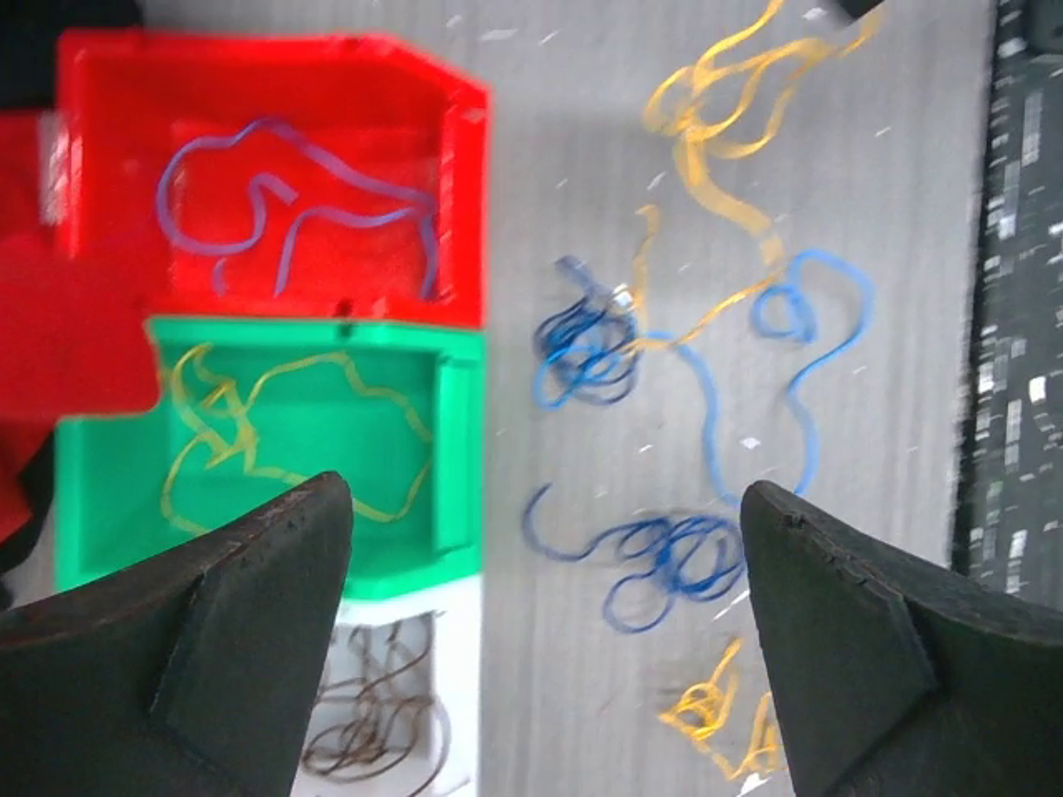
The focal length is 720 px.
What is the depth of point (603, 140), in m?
0.38
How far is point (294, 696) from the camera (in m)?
0.12
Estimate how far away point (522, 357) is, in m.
0.39
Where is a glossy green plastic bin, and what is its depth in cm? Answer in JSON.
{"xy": [333, 427], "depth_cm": 38.4}
